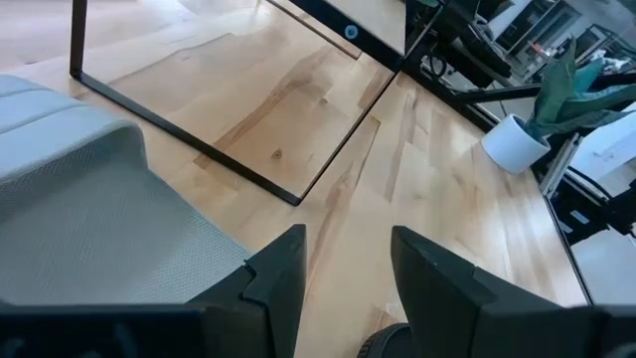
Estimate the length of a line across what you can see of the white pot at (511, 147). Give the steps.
Real size ≈ 9.4 cm
Edges: (497, 125), (531, 164)
Size in pixels = sqrt((531 - 497)^2 + (164 - 125)^2) = 52 px
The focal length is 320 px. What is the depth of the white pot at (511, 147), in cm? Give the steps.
Depth = focal length * real size / size in pixels = 320 * 9.4 / 52 = 57.8 cm
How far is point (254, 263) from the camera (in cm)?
7.7
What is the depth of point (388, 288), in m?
0.241
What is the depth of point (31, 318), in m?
0.035
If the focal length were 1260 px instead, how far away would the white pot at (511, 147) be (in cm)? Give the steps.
Depth = focal length * real size / size in pixels = 1260 * 9.4 / 52 = 227.8 cm
